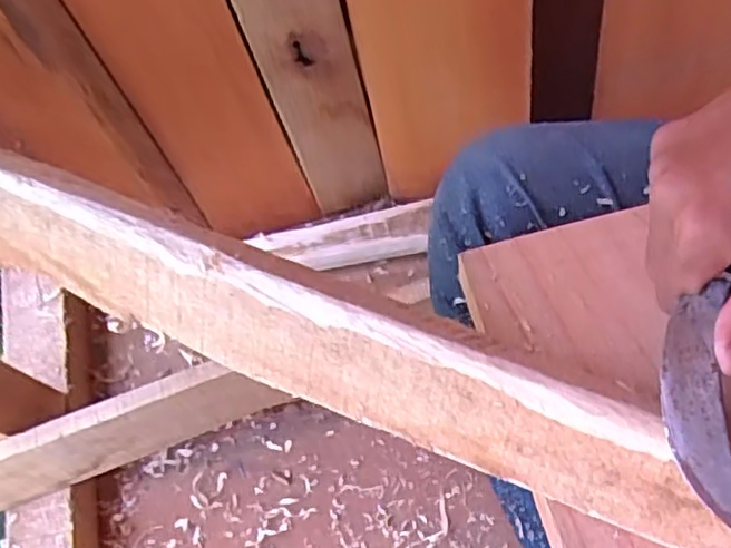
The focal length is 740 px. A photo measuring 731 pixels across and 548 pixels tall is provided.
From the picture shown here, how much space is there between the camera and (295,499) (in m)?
0.547

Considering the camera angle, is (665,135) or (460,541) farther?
(460,541)

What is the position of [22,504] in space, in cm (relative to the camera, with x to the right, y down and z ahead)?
(-23.1, 16.3, 54.2)

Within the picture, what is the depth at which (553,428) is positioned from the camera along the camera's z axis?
10.83 inches

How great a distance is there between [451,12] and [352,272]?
8.43 inches

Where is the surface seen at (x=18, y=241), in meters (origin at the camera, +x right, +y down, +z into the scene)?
(-0.150, -0.010, 0.374)

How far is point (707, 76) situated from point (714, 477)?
427 millimetres

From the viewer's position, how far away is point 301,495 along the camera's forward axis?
21.59 inches

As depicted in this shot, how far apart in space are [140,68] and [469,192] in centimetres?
23.5

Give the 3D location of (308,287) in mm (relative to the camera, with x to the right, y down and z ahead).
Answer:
(-21, 8, 317)

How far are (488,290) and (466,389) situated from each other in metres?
0.077

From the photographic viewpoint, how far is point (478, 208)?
40.2 centimetres

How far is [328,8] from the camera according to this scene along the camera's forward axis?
0.494m

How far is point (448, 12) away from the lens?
509 millimetres

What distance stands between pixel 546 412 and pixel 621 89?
387 millimetres

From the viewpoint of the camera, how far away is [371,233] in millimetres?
608

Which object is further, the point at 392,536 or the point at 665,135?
the point at 392,536

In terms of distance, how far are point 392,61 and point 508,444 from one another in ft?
1.069

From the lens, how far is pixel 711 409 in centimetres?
25.9

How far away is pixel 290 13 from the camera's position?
49.2cm

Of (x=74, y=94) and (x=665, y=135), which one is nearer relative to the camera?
(x=665, y=135)
